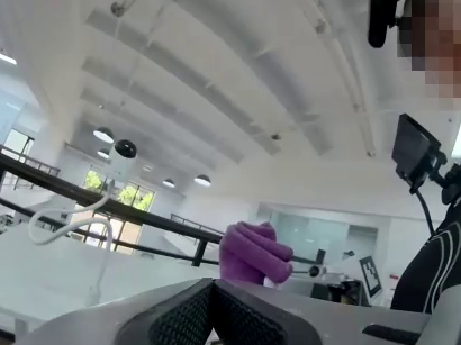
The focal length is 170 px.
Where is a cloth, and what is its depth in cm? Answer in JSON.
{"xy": [253, 252], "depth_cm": 16.6}
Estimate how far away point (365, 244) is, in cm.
380.0
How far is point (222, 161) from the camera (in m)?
7.08
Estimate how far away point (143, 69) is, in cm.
352.5
